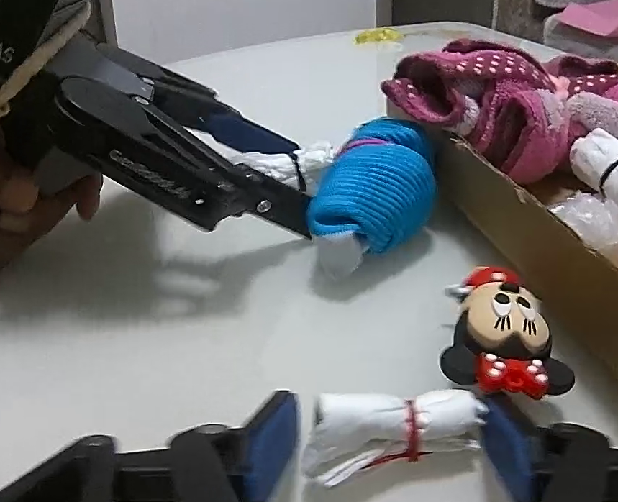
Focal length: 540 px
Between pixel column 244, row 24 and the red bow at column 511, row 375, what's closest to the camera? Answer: the red bow at column 511, row 375
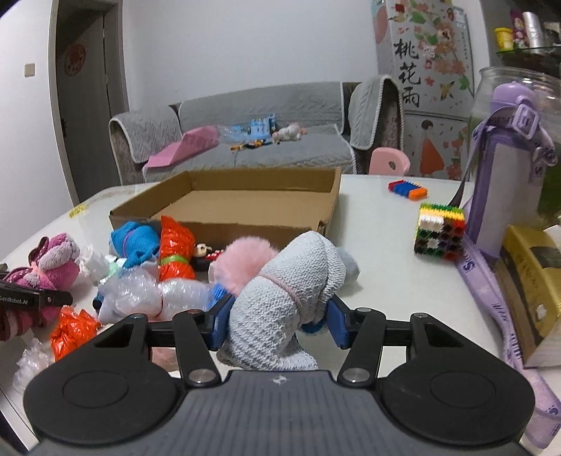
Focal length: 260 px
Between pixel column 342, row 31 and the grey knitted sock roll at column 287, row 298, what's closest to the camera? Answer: the grey knitted sock roll at column 287, row 298
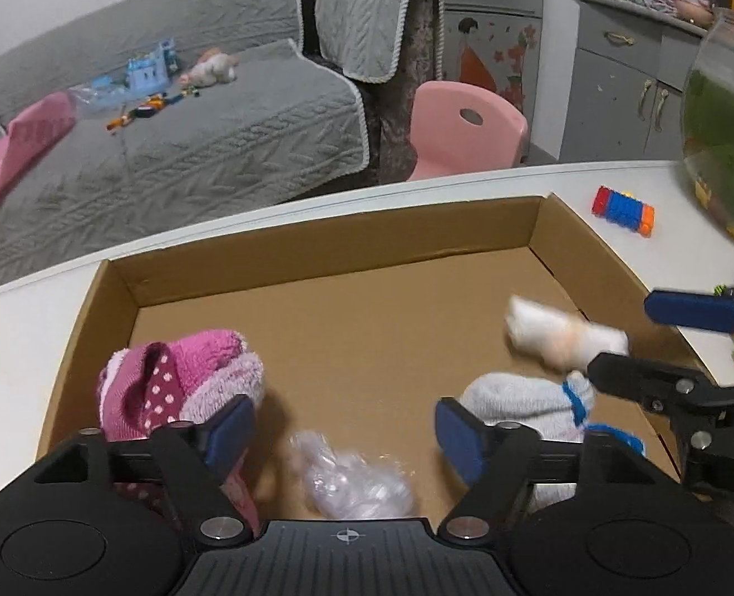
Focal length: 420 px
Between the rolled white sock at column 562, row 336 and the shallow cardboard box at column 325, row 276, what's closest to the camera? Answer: the rolled white sock
